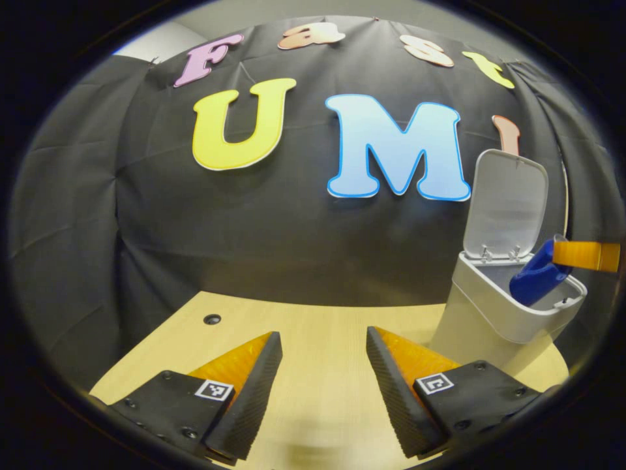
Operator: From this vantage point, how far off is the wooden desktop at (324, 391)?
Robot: 34.6 cm.
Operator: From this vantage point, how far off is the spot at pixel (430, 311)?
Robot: 62.7 cm.
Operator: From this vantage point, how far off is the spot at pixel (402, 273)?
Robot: 59.0 cm.
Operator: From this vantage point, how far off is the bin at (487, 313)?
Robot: 17.1 cm.
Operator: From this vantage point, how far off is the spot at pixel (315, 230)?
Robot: 59.0 cm.
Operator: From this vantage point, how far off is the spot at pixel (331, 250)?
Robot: 60.1 cm.
